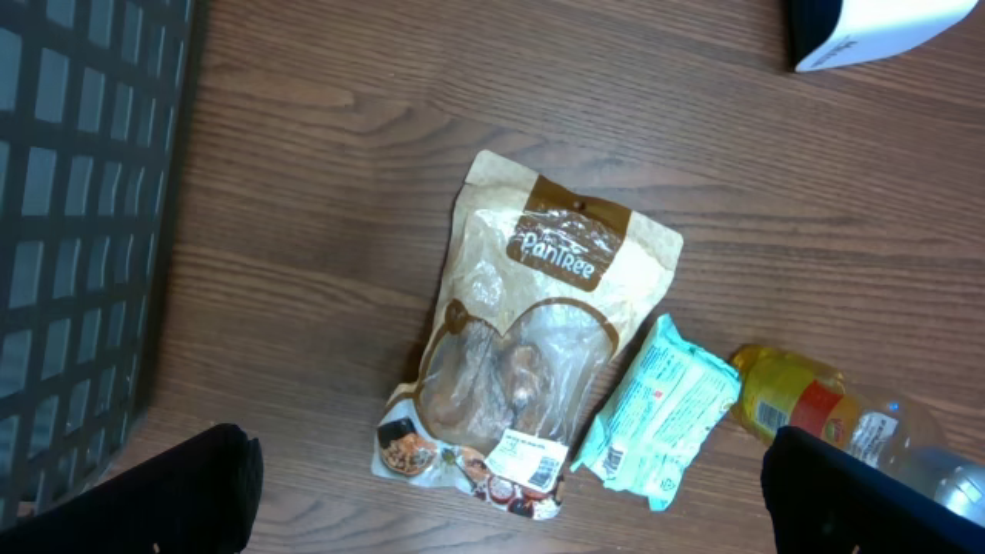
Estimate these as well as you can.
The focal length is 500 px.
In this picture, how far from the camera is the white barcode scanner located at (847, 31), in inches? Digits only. 11.5
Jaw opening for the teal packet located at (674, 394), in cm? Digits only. 7.1
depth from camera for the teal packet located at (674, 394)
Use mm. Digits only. 336
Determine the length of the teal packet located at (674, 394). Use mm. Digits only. 115
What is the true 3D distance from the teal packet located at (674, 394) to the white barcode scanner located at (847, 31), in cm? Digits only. 24.5
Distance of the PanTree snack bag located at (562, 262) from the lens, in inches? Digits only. 13.1
